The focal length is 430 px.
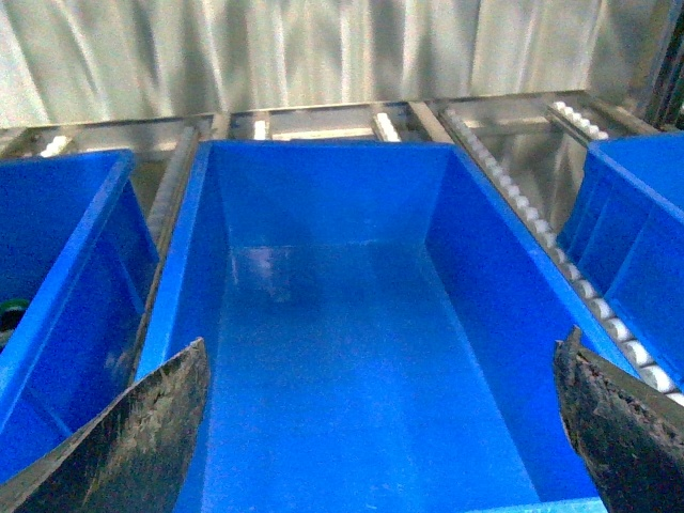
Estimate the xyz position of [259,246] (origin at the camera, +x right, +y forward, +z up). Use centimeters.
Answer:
(-13.1, 67.5, 2.5)

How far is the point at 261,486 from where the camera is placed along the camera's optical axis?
0.391m

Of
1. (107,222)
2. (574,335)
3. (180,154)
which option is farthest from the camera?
(180,154)

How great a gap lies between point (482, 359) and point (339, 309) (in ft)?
0.636

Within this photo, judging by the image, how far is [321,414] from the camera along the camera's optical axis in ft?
1.495

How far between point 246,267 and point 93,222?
10.05 inches

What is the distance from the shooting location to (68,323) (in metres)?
0.354

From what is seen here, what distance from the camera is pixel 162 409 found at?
0.081 meters

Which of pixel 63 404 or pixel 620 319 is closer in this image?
pixel 63 404

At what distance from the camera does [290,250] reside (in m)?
0.672

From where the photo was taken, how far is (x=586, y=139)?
3.106 feet

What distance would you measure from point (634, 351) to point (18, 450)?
0.593 meters

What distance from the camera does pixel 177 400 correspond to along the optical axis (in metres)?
0.086

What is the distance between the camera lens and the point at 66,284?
0.338 m

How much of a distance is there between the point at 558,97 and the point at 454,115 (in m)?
0.303

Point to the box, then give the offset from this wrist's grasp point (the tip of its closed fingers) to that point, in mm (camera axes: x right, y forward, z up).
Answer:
(342, 322), offset (-7, 463, -57)

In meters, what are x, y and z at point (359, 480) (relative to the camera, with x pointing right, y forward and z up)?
(0.017, 0.402, -0.208)
